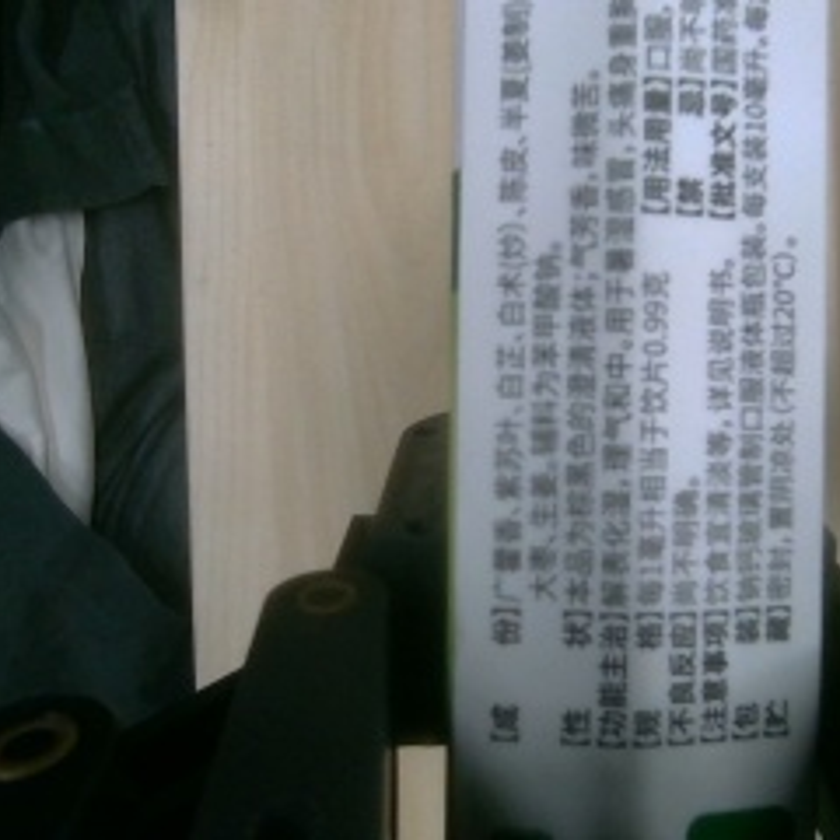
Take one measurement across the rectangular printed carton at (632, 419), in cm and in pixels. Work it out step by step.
Actual size: about 3.3 cm
Edge pixels: (452, 418), (823, 421)
Apparent size = sqrt((823 - 452)^2 + (421 - 418)^2) = 371 px
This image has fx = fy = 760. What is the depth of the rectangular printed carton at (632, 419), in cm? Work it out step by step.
Depth = focal length * actual size / apparent size = 760 * 3.3 / 371 = 6.8 cm
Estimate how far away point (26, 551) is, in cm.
27.5
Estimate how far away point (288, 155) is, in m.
0.207
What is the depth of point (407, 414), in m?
0.210
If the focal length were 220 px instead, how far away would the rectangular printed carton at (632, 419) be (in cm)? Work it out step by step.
Depth = focal length * actual size / apparent size = 220 * 3.3 / 371 = 2.0 cm
